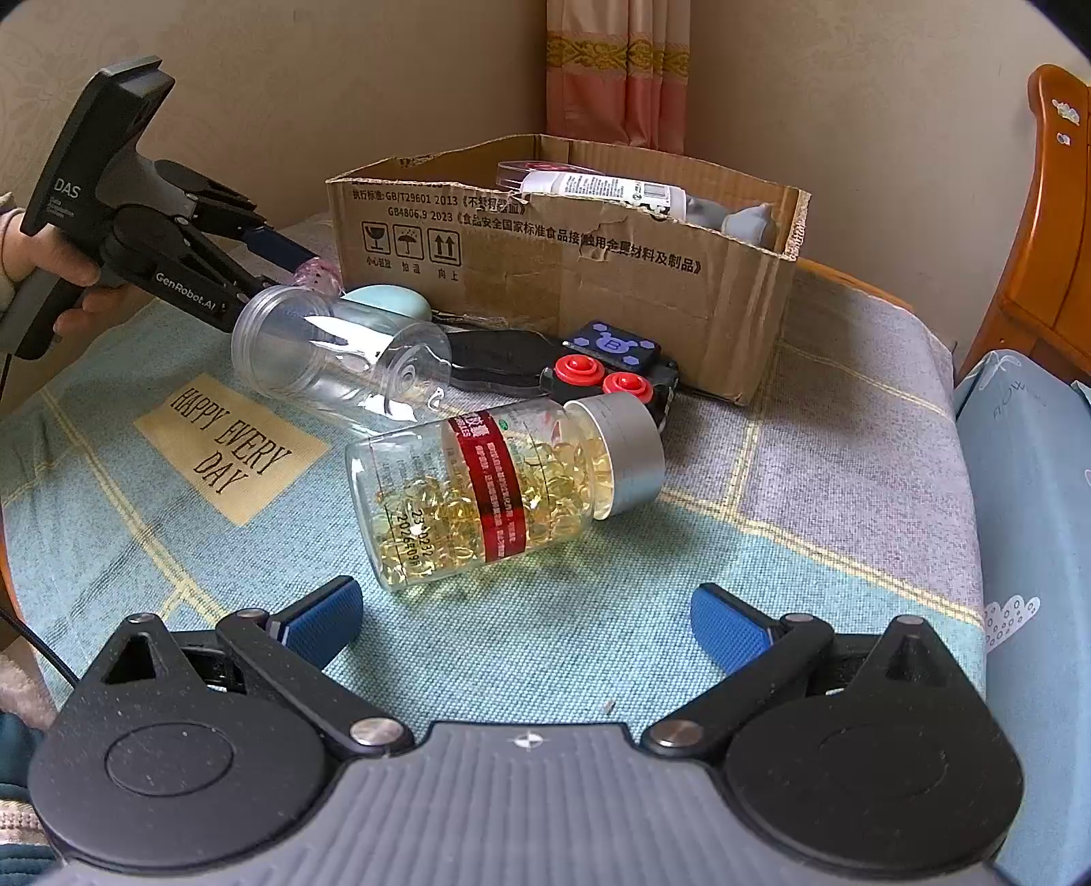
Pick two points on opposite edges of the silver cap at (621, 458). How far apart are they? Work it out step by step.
Real size ≈ 3.6 cm
Edges: (604, 394), (635, 506)
Size in pixels = √((635 - 604)² + (506 - 394)²) = 116 px
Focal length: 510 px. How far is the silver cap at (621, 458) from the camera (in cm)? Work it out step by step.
Depth = focal length · real size / size in pixels = 510 · 3.6 / 116 = 15.8 cm
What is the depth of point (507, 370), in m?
0.219
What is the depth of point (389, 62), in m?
0.459
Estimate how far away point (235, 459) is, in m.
0.193
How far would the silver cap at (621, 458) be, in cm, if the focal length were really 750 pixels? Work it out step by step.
Depth = focal length · real size / size in pixels = 750 · 3.6 / 116 = 23.3 cm
